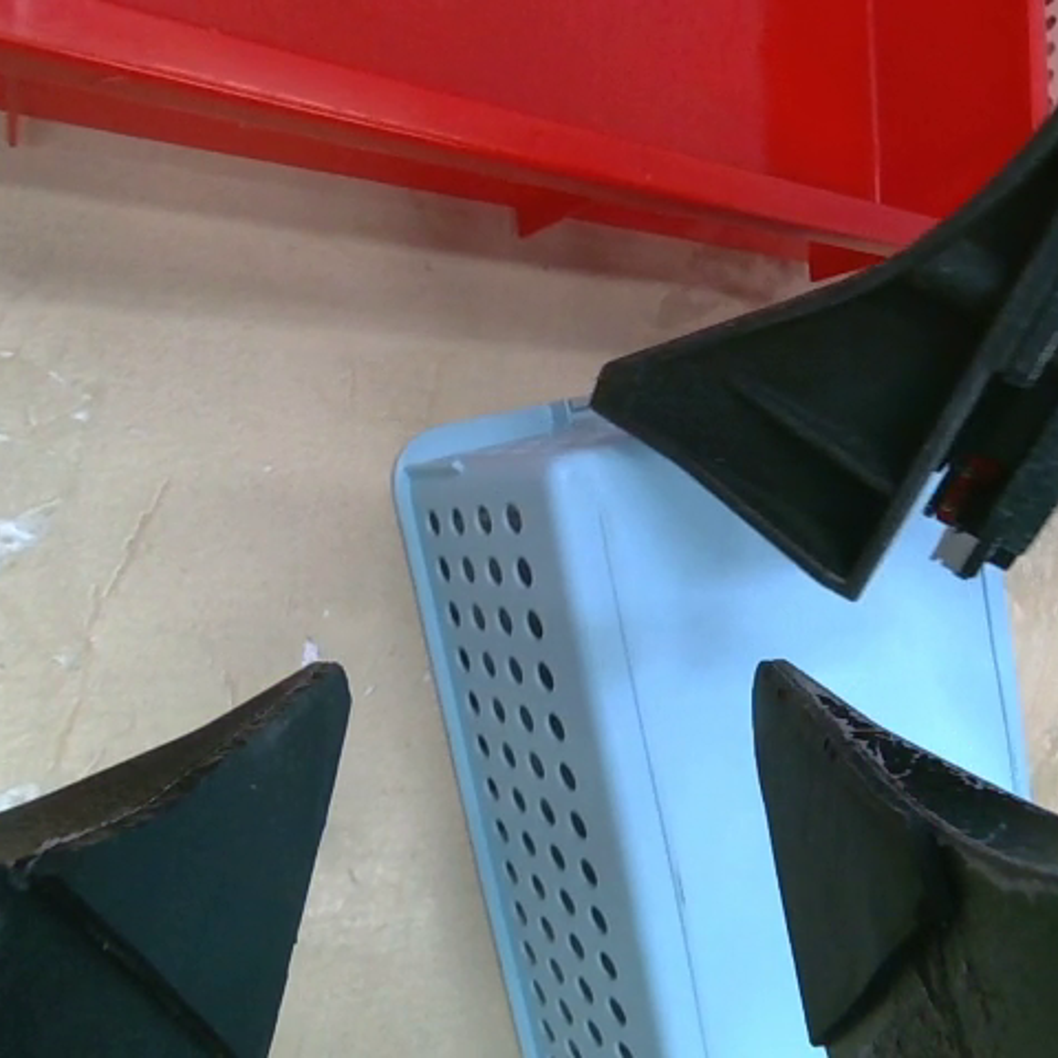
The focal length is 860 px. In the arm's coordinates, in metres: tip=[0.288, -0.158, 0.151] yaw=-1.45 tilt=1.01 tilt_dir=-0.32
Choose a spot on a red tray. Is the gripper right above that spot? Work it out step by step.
Red tray: at (801, 131)
Spot straight below the gripper: (310, 634)
Error right in the image ≈ 0.208 m
Error up in the image ≈ 0.214 m
Image right, in the arm's axes = (cos(yaw), sin(yaw)) = (cos(-1.45), sin(-1.45)) = (0.121, -0.993)
Image up, in the arm's axes = (-sin(yaw), cos(yaw)) = (0.993, 0.121)
Move = error right × image right + error up × image up = 0.208 × (0.121, -0.993) + 0.214 × (0.993, 0.121) = (0.238, -0.181) m
Goal = tip + move = (0.288, -0.158) + (0.238, -0.181) = (0.526, -0.339) m
Length of the move = √(0.238² + (-0.181)²) = 0.299 m
Lined up (within 0.02 m)? 0.299 ≥ 0.02, so no
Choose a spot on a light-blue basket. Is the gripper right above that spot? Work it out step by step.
Light-blue basket: at (600, 605)
Spot straight below the gripper: (310, 634)
Error right in the image ≈ 0.049 m
Error up in the image ≈ 0.011 m
Image right, in the arm's axes = (cos(yaw), sin(yaw)) = (cos(-1.45), sin(-1.45)) = (0.121, -0.993)
Image up, in the arm's axes = (-sin(yaw), cos(yaw)) = (0.993, 0.121)
Move = error right × image right + error up × image up = 0.049 × (0.121, -0.993) + 0.011 × (0.993, 0.121) = (0.017, -0.047) m
Goal = tip + move = (0.288, -0.158) + (0.017, -0.047) = (0.305, -0.205) m
Length of the move = √(0.017² + (-0.047)²) = 0.050 m
Lined up (within 0.02 m)? 0.050 ≥ 0.02, so no
